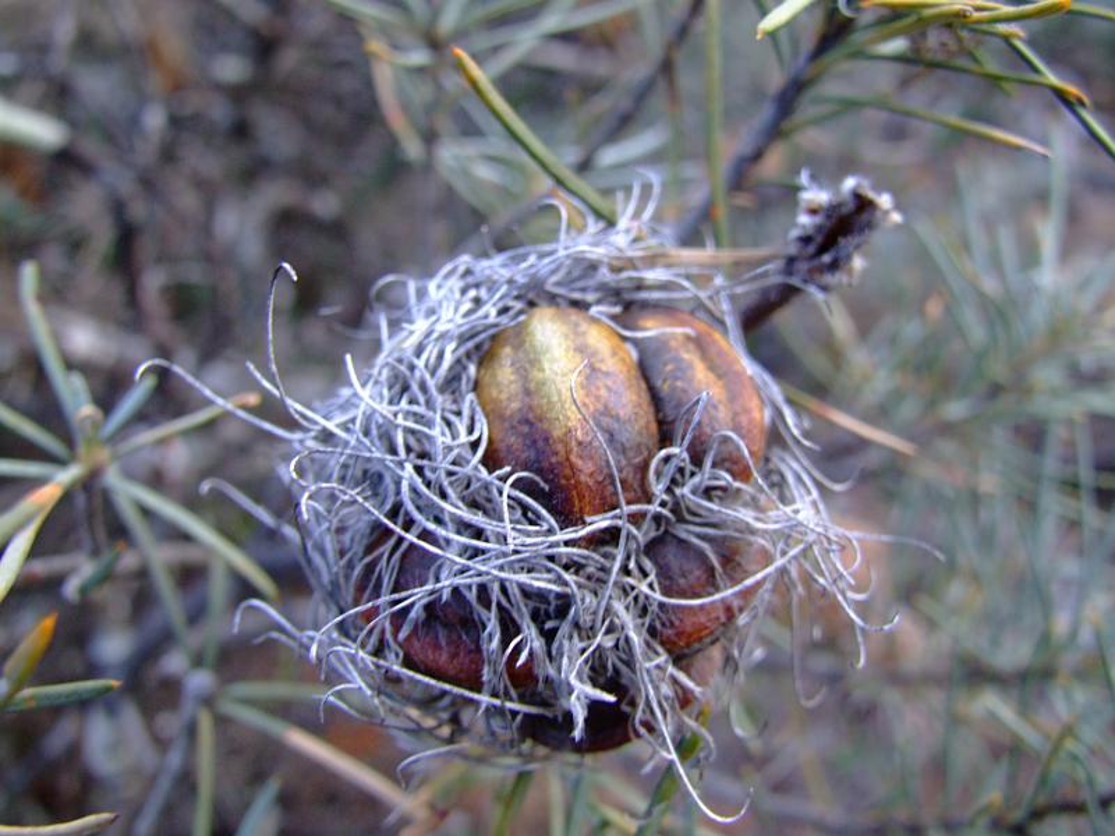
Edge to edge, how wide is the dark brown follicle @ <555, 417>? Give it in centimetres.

1.8 cm.

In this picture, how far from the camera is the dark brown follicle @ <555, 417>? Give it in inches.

4.9 in.

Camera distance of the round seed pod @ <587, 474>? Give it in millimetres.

125 mm.

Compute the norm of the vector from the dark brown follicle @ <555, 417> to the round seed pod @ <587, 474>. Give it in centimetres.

0.7 cm.

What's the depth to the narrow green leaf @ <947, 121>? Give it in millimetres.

144 mm.

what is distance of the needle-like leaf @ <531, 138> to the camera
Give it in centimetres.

14.0 cm.

